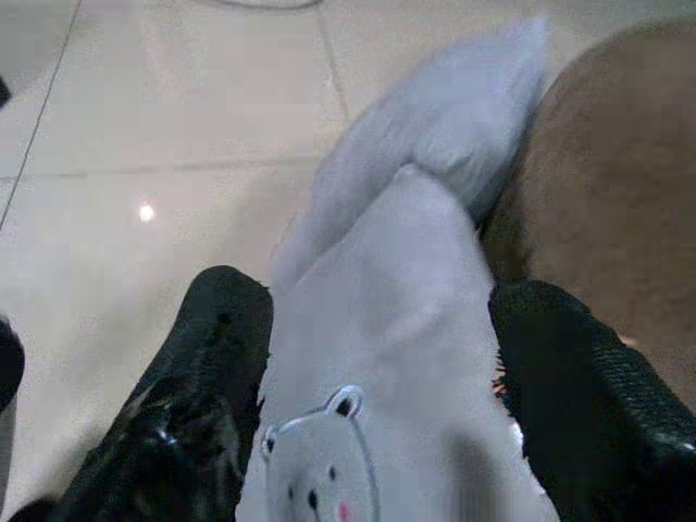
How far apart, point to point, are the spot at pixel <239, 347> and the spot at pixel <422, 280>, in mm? around 151 millimeters
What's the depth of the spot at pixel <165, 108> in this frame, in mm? around 852 millimeters
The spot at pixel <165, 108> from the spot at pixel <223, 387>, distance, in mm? around 912 millimeters
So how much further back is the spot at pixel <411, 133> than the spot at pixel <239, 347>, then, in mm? around 221 millimeters
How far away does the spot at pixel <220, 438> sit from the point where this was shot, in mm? around 63 millimeters
